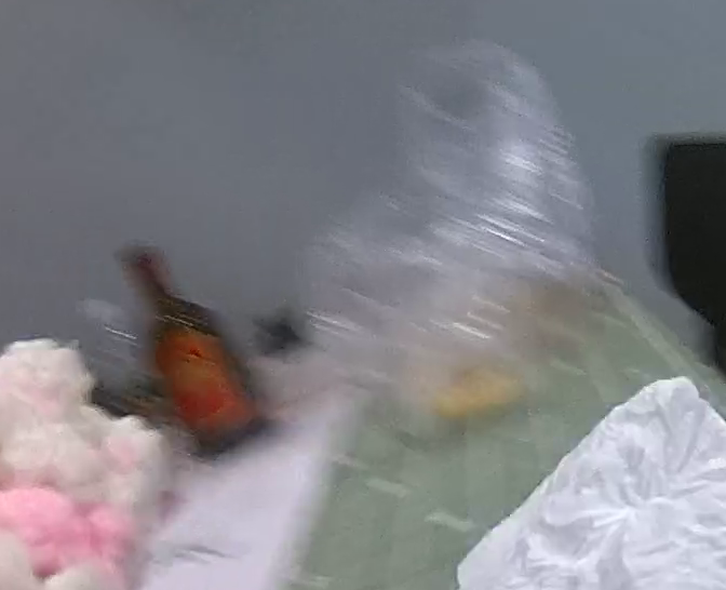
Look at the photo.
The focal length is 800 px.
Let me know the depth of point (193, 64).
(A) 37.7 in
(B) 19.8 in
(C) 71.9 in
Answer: A
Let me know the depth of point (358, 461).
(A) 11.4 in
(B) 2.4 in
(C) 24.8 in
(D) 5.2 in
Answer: C
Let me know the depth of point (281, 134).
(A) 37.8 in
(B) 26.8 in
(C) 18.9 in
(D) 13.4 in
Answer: A
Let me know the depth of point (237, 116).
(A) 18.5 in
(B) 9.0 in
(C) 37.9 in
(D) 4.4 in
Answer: C
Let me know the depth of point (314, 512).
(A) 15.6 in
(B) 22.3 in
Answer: B
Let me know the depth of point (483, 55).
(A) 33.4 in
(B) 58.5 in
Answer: A
